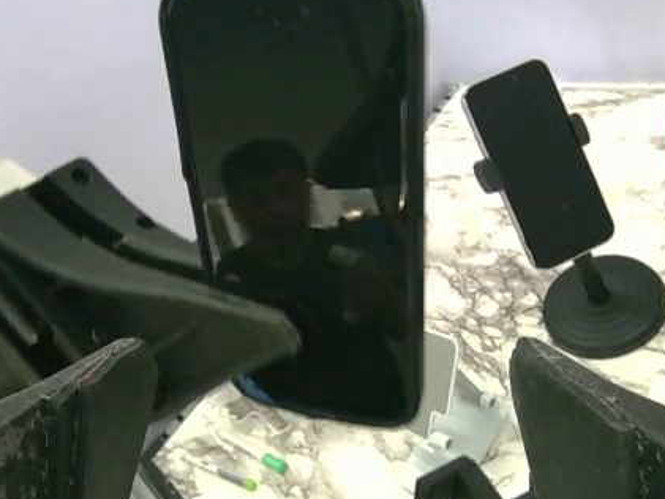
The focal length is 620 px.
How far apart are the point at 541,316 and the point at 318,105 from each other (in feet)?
1.648

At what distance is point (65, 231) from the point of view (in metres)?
0.227

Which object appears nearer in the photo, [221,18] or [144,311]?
[221,18]

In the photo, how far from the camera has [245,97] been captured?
174 millimetres

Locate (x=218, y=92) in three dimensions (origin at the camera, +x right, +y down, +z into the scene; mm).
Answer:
(-32, -44, 176)

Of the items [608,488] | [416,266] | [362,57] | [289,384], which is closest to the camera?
[608,488]

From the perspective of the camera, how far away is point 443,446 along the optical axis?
1.639 ft

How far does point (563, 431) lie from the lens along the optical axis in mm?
109

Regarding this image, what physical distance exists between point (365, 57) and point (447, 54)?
87.4 centimetres

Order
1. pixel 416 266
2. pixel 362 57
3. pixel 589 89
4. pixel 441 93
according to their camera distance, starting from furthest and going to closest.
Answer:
1. pixel 441 93
2. pixel 589 89
3. pixel 416 266
4. pixel 362 57

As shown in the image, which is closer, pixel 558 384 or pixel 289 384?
pixel 558 384

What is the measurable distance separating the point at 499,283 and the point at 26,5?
1.885 feet

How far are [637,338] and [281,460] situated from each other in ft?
1.248

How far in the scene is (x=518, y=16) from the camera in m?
0.819

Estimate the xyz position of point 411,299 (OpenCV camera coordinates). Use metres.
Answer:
(0.024, 0.015, 0.187)

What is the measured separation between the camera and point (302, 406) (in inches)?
8.75

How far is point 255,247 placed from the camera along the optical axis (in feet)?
0.642

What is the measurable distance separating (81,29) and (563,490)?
71.5cm

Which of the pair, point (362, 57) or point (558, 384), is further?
point (362, 57)

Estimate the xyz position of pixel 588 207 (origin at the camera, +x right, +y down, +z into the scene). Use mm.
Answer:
(188, -31, 450)

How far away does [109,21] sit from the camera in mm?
702

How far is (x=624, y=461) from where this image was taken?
83 millimetres

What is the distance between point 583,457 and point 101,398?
8.8 cm
